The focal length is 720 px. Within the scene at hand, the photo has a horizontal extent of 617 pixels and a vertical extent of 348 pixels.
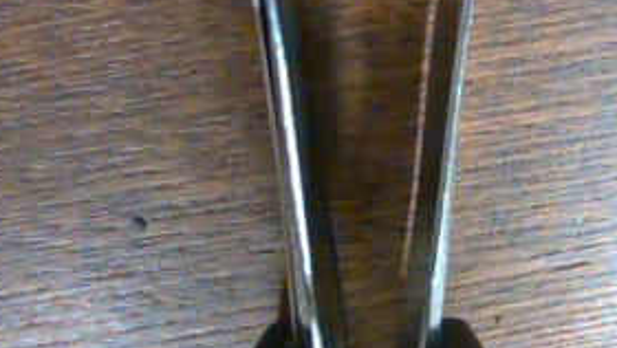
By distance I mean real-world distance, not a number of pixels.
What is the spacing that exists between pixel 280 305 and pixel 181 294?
0.044ft

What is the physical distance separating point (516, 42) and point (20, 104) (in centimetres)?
6.2

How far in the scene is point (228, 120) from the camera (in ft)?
0.299

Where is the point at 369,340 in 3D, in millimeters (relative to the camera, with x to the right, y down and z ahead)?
(8, 22, 98)

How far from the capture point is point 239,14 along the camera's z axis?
0.284 ft

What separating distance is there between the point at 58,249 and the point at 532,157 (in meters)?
0.063

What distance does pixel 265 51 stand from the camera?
0.087 metres

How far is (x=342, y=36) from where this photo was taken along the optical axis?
0.086 m

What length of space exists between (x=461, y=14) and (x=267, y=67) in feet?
0.081

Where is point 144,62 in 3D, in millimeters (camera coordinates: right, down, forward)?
(-20, -14, 89)

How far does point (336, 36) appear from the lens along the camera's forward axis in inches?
3.39

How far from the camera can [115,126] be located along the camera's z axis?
9.2 centimetres

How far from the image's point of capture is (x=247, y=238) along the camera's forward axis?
97 millimetres

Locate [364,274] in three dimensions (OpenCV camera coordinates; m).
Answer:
(0.008, 0.013, 0.095)

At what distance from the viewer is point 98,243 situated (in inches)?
3.85

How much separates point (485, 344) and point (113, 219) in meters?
0.053

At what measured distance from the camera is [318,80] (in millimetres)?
88
